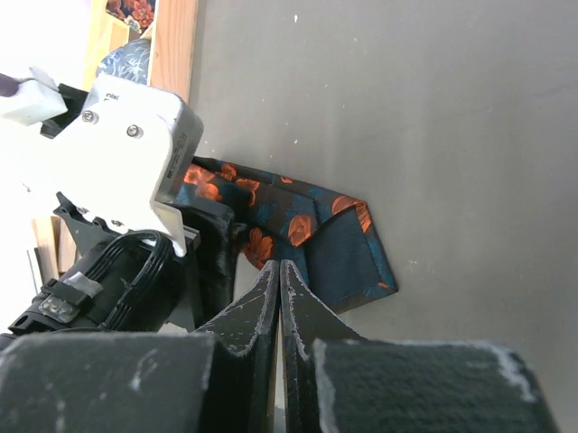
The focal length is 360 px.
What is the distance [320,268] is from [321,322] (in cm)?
14.1

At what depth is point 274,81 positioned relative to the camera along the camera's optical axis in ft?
0.98

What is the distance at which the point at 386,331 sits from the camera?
7.55 inches

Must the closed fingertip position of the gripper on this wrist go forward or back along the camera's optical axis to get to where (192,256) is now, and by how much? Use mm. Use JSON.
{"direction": "forward", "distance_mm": 30}

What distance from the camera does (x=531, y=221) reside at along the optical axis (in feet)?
0.48

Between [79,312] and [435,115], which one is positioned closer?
[79,312]

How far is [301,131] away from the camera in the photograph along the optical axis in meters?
0.27

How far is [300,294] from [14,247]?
0.80 meters

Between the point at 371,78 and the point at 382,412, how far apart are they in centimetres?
22.1

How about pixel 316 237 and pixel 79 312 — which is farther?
pixel 316 237

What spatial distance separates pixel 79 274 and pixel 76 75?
2.561 feet

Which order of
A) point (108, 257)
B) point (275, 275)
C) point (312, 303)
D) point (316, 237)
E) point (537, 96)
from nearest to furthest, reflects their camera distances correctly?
point (312, 303), point (275, 275), point (537, 96), point (108, 257), point (316, 237)

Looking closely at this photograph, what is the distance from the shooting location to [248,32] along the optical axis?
0.34 m

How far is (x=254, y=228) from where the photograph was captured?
0.28 m

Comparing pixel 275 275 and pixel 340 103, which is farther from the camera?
pixel 340 103

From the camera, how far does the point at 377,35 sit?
220mm

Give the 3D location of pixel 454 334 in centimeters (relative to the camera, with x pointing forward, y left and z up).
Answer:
(16.4, -7.8, -5.4)

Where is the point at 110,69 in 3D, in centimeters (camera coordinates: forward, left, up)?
(42.9, 21.8, 18.4)

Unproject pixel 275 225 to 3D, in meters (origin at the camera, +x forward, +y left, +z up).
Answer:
(0.256, 0.010, -0.005)

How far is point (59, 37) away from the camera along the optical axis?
74.8cm

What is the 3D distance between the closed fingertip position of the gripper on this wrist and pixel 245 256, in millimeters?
140

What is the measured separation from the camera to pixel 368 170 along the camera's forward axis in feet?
0.70

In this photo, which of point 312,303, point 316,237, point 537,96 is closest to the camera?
point 312,303

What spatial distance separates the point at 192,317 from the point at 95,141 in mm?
113

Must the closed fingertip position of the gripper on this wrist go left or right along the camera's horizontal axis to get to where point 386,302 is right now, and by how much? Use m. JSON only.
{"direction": "right", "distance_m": 0.057}

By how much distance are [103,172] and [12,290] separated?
0.73 metres

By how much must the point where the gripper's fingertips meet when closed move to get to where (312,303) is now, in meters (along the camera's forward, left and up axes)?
(-0.052, -0.010, -0.003)
